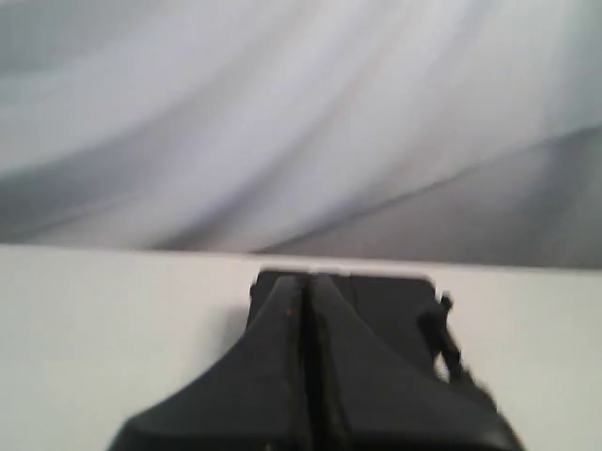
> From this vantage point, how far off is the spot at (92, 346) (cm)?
49.9
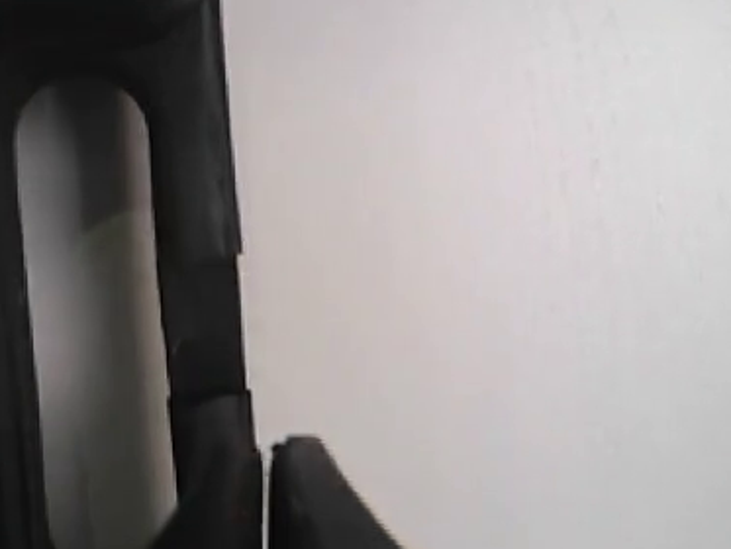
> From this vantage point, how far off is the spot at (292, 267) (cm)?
20.5
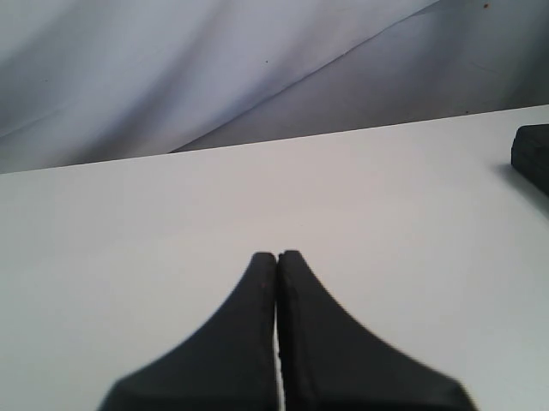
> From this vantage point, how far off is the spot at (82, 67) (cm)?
85.6
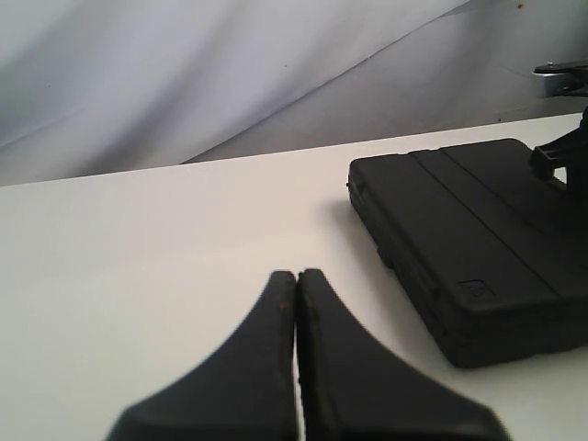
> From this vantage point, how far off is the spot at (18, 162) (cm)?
91.3
